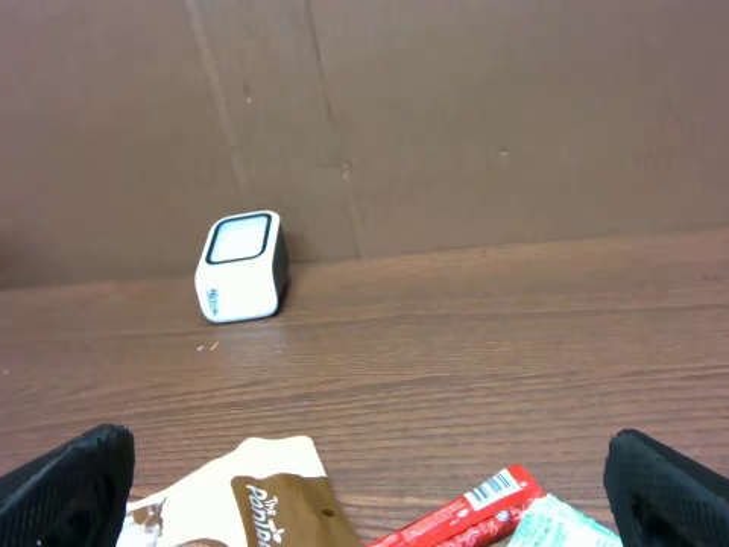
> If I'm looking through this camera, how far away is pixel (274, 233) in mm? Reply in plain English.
About 577 mm.
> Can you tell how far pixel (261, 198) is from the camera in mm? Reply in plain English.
I'd estimate 663 mm.
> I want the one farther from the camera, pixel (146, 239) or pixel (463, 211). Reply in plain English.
Pixel (146, 239) is the farther one.
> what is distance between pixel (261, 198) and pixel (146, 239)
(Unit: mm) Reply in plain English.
~207 mm
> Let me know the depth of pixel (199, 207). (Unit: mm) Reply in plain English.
691 mm, roughly.
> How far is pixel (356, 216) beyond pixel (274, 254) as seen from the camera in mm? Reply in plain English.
Pixel (356, 216) is 87 mm farther back.
